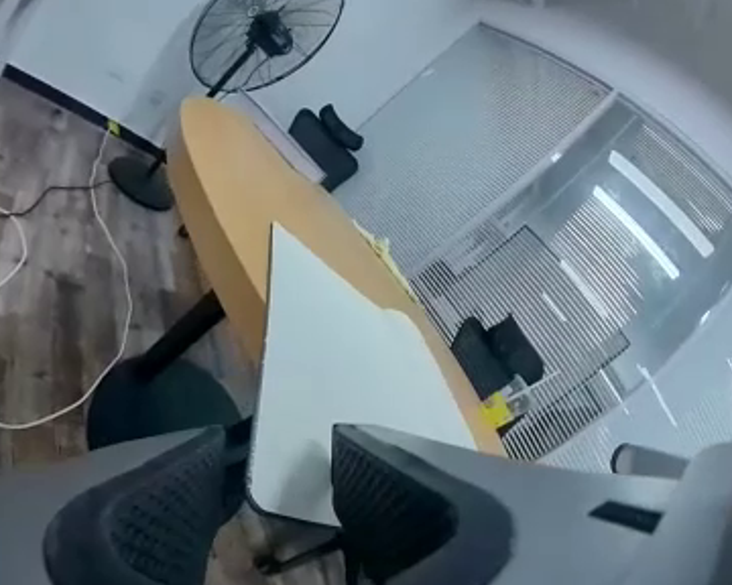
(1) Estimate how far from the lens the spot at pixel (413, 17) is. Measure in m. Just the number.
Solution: 1.688
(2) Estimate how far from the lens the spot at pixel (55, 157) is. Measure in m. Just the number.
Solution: 0.794
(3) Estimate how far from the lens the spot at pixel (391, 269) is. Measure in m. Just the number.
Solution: 0.935
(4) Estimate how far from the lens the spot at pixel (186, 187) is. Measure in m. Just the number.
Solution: 0.171
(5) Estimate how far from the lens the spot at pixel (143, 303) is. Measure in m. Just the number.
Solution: 0.868
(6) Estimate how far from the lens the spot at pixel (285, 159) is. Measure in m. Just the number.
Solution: 0.606
